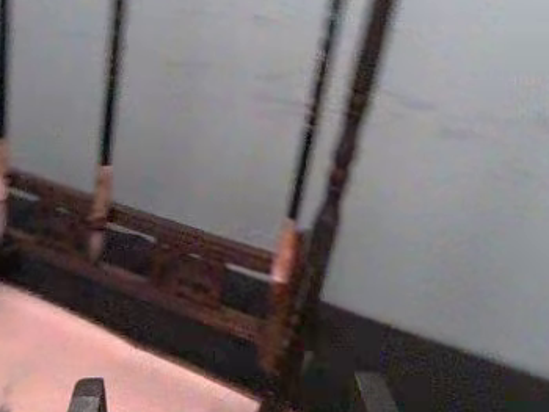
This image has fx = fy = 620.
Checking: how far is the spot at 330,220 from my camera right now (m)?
0.339 metres.
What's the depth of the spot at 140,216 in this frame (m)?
0.380 metres.
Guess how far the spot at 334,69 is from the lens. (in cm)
48.2 centimetres.
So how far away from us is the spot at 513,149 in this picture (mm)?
457 millimetres.
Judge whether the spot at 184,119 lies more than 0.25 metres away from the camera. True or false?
True.
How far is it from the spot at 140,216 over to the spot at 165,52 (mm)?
204 millimetres.
